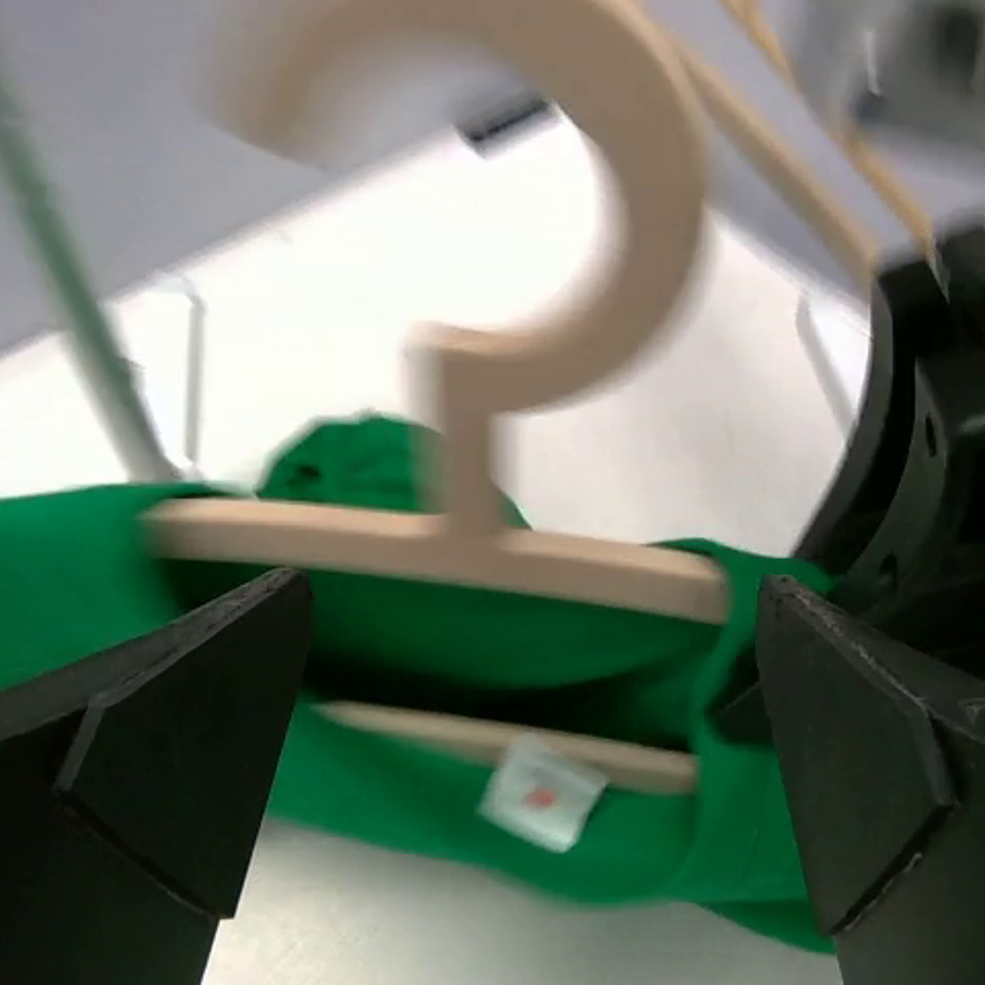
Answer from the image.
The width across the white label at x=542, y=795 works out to 3.0cm.
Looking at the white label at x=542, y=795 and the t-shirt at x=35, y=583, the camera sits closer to the t-shirt.
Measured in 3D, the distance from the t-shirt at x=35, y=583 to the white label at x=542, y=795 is 14.3cm.
